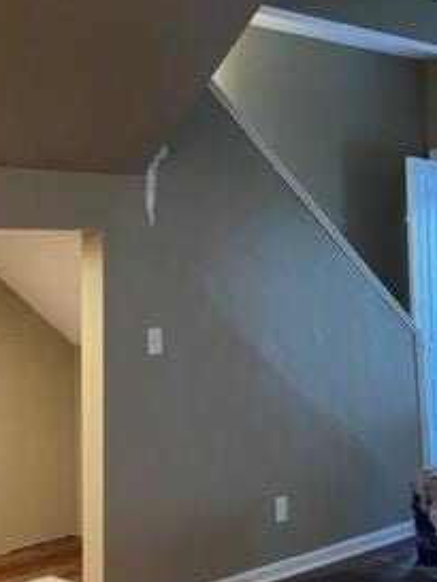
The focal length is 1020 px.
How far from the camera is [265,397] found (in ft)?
15.5

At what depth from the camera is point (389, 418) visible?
5.39 m

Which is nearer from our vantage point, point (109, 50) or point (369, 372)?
point (109, 50)

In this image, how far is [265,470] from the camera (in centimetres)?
471

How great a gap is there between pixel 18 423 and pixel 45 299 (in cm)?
66

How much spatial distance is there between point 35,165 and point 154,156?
1.81 feet

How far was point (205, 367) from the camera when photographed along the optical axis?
4446 millimetres

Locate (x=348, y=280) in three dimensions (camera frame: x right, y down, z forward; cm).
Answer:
(65, -6, 517)

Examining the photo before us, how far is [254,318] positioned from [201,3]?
66.1 inches

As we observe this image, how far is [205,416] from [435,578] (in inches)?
51.9

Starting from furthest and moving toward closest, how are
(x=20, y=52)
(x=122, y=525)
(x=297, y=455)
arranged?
1. (x=297, y=455)
2. (x=122, y=525)
3. (x=20, y=52)

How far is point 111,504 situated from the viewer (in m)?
4.08

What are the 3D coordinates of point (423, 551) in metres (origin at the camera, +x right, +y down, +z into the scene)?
(0.96, 1.23, 4.95)

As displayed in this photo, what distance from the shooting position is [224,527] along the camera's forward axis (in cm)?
453

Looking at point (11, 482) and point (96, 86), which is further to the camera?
point (11, 482)

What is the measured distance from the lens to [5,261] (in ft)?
16.2

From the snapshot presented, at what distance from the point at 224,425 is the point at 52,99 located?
175cm

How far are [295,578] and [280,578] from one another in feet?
0.24

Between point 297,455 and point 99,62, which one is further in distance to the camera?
point 297,455

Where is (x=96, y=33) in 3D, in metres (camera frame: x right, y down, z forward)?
(-0.40, -0.85, 3.30)

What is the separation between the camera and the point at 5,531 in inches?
205

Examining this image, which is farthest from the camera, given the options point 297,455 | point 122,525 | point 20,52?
point 297,455

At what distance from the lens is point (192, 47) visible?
362cm
